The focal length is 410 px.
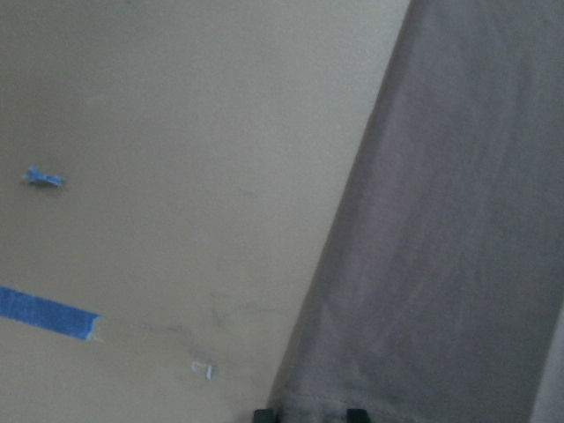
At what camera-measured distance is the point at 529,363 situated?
0.580 feet

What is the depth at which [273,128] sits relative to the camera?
158 millimetres

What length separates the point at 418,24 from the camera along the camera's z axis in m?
0.166

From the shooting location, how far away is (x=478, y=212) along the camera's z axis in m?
0.171

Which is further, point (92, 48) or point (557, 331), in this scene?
point (557, 331)

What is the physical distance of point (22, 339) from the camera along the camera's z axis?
0.478 feet

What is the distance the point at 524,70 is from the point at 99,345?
20.3 cm

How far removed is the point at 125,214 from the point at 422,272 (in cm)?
11.9

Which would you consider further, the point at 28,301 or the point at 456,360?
the point at 456,360

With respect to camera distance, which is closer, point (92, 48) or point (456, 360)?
point (92, 48)

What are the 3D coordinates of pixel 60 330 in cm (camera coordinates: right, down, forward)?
(-8.0, 4.2, 14.8)

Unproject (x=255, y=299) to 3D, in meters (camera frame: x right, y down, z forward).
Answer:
(-0.010, 0.033, 0.157)

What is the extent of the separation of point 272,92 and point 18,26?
9.3 centimetres

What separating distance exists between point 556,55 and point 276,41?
0.122m

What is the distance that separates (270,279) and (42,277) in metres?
0.082

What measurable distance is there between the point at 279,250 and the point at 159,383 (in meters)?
0.067

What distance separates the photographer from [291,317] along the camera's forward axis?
6.28 inches

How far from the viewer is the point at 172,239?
15.3 cm

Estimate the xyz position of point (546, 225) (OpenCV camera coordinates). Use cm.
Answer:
(11.4, 0.5, 17.6)

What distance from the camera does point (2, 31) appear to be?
0.471 ft

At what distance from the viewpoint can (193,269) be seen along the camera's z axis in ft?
0.505
